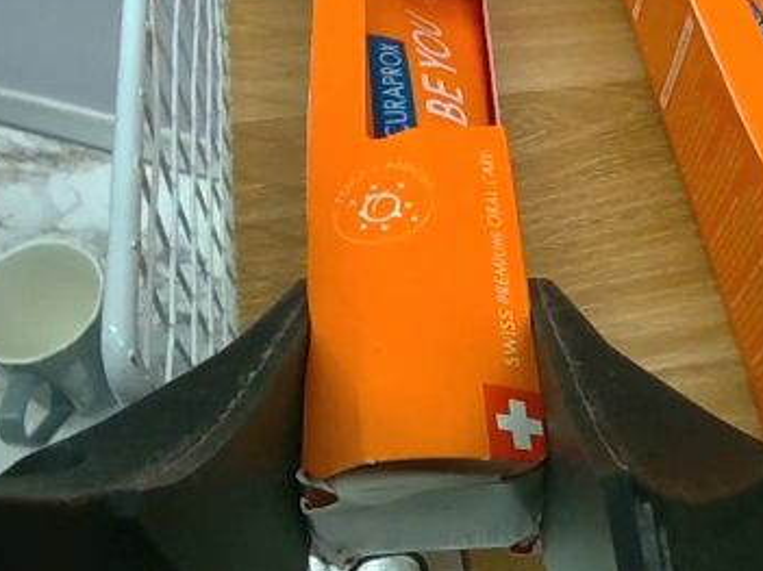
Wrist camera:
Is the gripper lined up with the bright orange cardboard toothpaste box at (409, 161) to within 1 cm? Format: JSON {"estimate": false}
